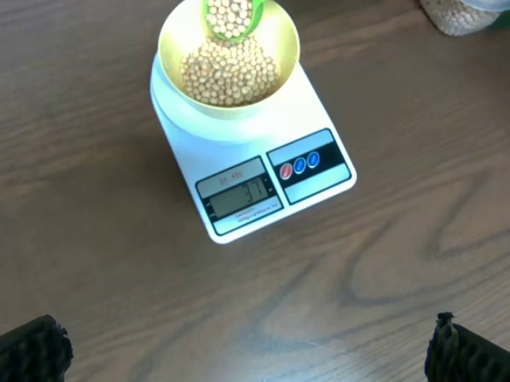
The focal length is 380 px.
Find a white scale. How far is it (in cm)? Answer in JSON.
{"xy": [266, 165], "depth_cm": 35.7}
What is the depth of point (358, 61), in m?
0.411
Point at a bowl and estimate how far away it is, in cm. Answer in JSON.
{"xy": [185, 30], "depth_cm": 33.9}
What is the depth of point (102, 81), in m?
0.399
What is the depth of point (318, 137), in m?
0.365
